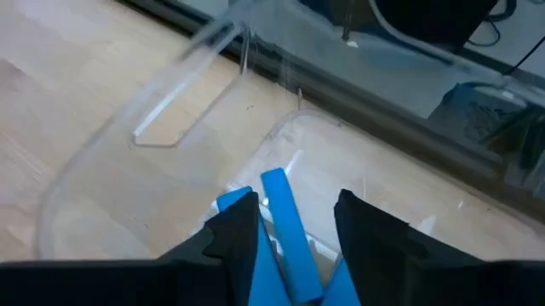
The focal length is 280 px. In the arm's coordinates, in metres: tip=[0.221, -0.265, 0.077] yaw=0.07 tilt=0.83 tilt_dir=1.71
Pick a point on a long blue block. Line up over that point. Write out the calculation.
Long blue block: at (305, 289)
Spot straight below the gripper: (300, 229)
Error right in the picture: about 0.002 m
Error up in the picture: about -0.031 m
Picture right, in the arm's axes = (cos(yaw), sin(yaw)) = (cos(0.07), sin(0.07)) = (0.998, 0.070)
Picture up, in the arm's axes = (-sin(yaw), cos(yaw)) = (-0.070, 0.998)
Move = error right * picture right + error up * picture up = 0.002 * (0.998, 0.070) + (-0.031) * (-0.070, 0.998) = (0.004, -0.031) m
New position = tip + move = (0.221, -0.265) + (0.004, -0.031) = (0.225, -0.296) m
Distance to move = sqrt(0.004^2 + (-0.031)^2) = 0.031 m
Lined up before the move (within 0.02 m)? 0.031 >= 0.02, so no
